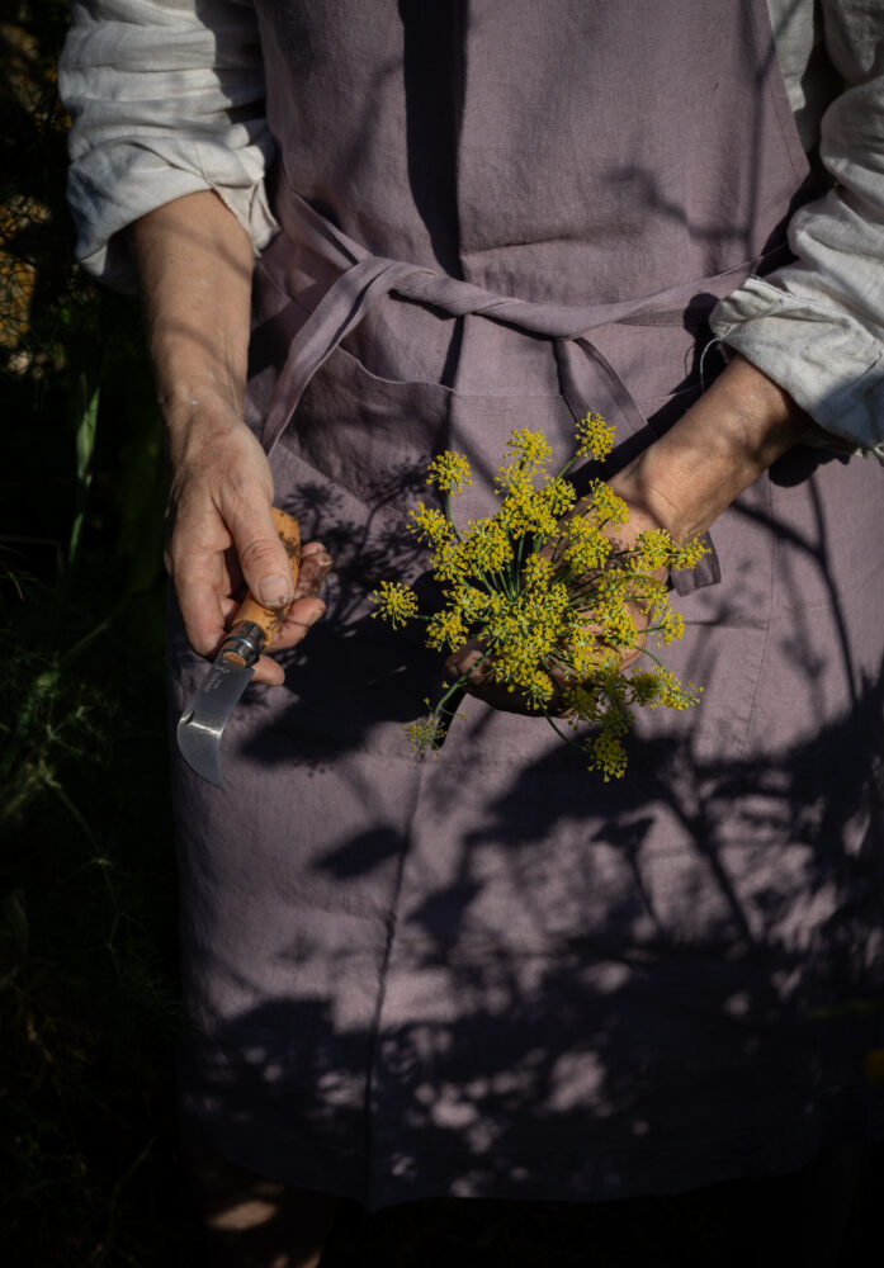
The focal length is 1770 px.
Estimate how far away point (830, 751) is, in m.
1.207
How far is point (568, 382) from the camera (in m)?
1.103
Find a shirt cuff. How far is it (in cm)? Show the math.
Position in the image: (150, 188)
Endpoints: (74, 213), (259, 175)
Apparent size = sqrt((259 - 74)^2 + (213 - 175)^2) = 189 px
Physical size ≈ 12.6 cm
Depth = focal length * physical size / apparent size = 1770 * 12.6 / 189 = 118.0 cm
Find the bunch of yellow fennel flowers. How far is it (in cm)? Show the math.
Position in the image: (549, 596)
Endpoints: (461, 454), (625, 766)
Apparent size = sqrt((625 - 461)^2 + (766 - 454)^2) = 352 px
Physical size ≈ 20.8 cm
Depth = focal length * physical size / apparent size = 1770 * 20.8 / 352 = 104.6 cm
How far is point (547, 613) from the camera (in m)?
1.012
